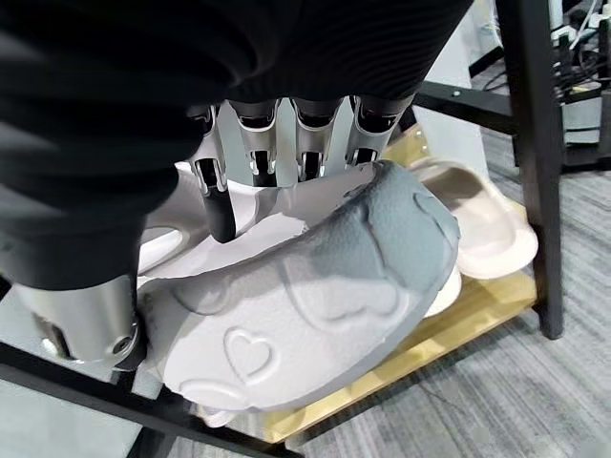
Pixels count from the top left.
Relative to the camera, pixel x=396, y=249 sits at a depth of 8.4 cm.
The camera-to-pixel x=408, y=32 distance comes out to 6.3 cm.
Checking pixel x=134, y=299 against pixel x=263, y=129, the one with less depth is pixel x=134, y=299.
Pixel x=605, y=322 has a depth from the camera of 51.5 cm.
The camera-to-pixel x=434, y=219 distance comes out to 9.0 cm.
